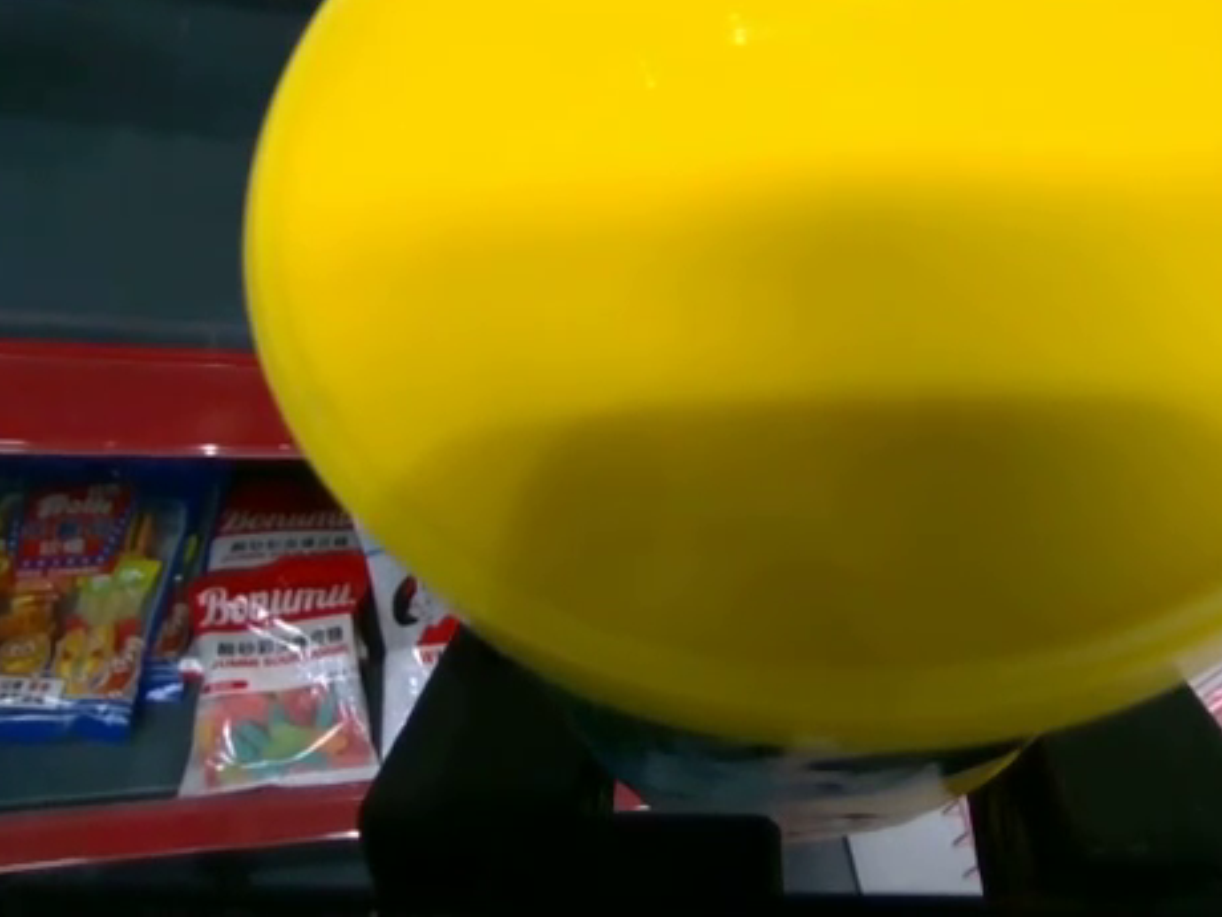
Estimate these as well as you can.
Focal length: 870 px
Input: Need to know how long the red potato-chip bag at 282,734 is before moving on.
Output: 16.3 cm
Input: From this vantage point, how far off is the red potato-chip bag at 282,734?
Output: 61.8 cm
